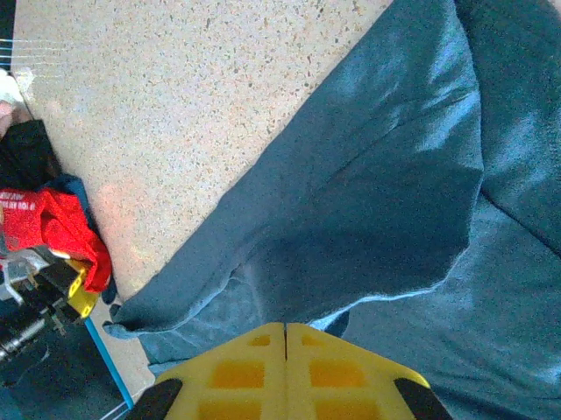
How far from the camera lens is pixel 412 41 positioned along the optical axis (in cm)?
17.4

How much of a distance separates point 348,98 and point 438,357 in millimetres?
175

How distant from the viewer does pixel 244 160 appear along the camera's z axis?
0.931ft

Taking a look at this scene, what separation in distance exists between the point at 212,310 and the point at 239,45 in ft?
0.881

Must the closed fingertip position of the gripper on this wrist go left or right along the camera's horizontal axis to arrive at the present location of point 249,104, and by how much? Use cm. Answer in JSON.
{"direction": "left", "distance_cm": 2.6}

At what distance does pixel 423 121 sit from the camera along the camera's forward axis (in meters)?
0.183

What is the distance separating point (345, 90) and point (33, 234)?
1.596ft

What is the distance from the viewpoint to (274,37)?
0.228m

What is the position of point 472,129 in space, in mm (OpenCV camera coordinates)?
(96, -42, 171)

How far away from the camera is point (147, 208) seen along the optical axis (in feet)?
1.373

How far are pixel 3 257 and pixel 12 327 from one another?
0.114 meters

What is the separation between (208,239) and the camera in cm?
35.2

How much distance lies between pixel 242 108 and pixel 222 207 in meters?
0.097

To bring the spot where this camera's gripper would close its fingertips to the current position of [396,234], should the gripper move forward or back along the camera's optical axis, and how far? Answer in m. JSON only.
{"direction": "forward", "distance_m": 0.114}

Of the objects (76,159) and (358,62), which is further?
(76,159)

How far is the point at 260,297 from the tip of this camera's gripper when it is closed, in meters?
0.175

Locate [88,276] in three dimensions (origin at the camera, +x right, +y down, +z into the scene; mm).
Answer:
(-309, 101, 544)

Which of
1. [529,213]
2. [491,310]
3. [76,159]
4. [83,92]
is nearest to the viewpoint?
[529,213]

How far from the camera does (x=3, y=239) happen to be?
497 mm

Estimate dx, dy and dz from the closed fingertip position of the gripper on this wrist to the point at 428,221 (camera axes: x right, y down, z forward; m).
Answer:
(0.082, -0.030, 0.101)

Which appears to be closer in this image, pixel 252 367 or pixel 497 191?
pixel 252 367

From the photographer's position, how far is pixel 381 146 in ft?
0.657

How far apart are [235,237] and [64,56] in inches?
13.42

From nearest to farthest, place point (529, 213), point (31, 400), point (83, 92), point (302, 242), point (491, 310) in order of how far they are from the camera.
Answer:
point (529, 213), point (491, 310), point (302, 242), point (83, 92), point (31, 400)

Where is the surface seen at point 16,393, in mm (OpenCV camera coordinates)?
(-563, 382, 721)

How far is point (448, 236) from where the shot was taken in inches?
7.39

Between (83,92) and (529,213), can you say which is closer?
(529,213)
